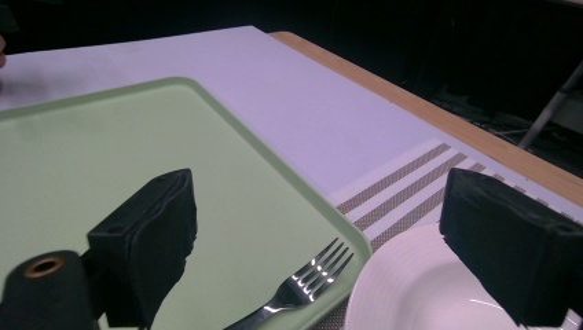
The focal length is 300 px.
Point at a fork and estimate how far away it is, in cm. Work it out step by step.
Pixel: (303, 288)
Edge pixels: (282, 283), (300, 306)
Apparent span = sqrt((300 - 282)^2 + (306 - 283)^2) = 29 px
Actual span: about 2.0 cm
Depth = focal length * actual span / apparent span = 300 * 2.0 / 29 = 20.7 cm
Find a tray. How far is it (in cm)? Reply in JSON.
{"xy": [88, 145], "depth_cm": 31.7}
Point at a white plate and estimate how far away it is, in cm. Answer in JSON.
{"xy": [418, 292], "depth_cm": 20.1}
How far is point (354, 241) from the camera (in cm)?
24.6
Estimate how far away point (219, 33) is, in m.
0.638
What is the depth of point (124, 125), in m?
0.351
